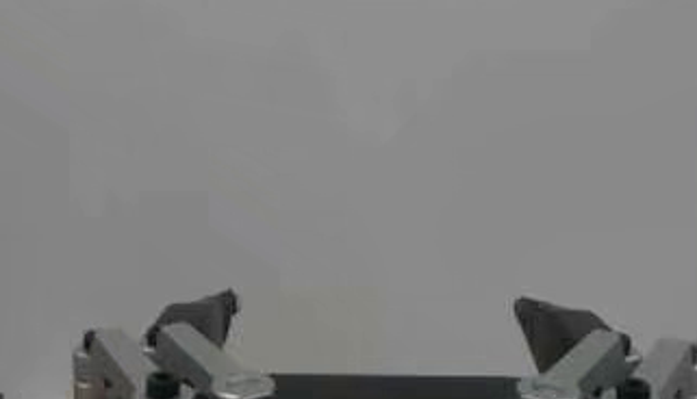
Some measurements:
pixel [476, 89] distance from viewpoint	25 inches
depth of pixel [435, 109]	26 inches
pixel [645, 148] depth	25 inches
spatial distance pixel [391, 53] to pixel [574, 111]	7 inches
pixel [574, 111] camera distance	25 inches
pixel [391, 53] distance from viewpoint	25 inches
